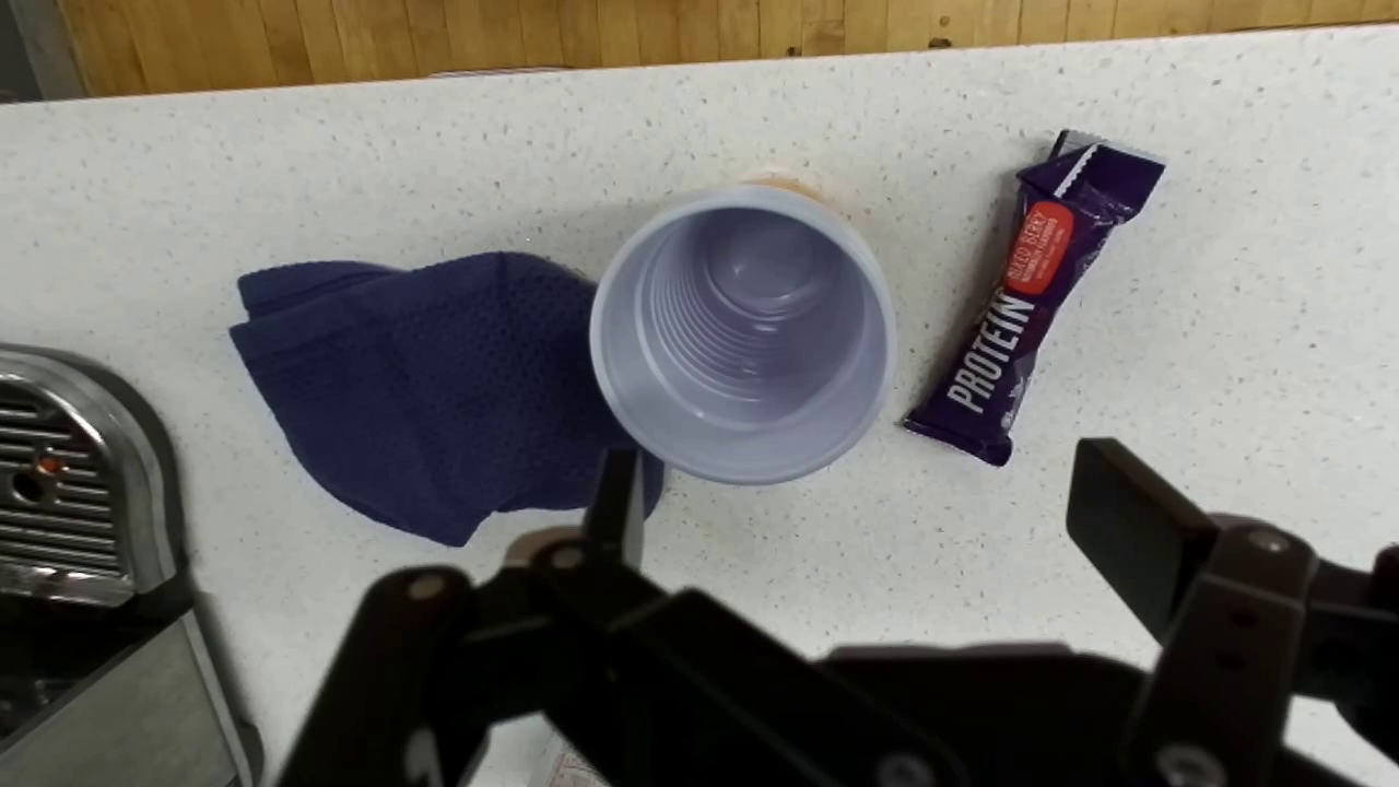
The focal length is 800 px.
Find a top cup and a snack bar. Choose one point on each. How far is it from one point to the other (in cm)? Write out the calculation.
Top cup: at (754, 316), depth ≈ 35.5 cm
Snack bar: at (1015, 316), depth ≈ 32.9 cm
Gap across the image ≈ 10.5 cm
Depth gap = 35.5 − 32.9 = 2.6 cm
Total distance = √(gap across the image² + depth gap²) = √(10.5² + 2.6²) = 10.8 cm
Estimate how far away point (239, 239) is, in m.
0.400
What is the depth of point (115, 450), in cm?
40.9
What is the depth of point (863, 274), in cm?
24.0
